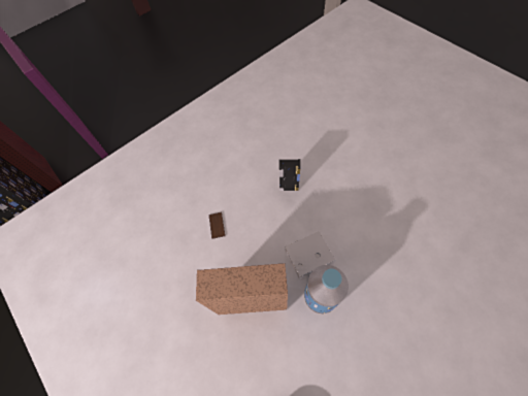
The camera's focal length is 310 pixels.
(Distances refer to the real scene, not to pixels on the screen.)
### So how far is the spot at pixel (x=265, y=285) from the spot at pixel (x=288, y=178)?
Around 298 millimetres

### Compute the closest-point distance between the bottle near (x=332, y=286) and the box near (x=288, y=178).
Around 219 millimetres

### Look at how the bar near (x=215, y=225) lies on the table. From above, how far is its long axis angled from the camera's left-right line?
Around 79°

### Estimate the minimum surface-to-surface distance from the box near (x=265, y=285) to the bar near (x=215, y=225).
Around 121 millimetres

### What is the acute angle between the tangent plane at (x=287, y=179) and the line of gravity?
Around 0°

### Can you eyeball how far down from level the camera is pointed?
Around 63°

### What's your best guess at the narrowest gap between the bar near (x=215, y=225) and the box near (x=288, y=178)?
Around 152 millimetres

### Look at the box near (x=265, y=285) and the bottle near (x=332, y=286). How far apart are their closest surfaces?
Around 39 millimetres

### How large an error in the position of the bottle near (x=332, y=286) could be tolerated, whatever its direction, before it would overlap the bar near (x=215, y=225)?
Around 215 millimetres

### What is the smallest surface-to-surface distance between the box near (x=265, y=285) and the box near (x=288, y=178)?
Around 232 millimetres

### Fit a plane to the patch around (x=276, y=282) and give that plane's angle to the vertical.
Around 90°

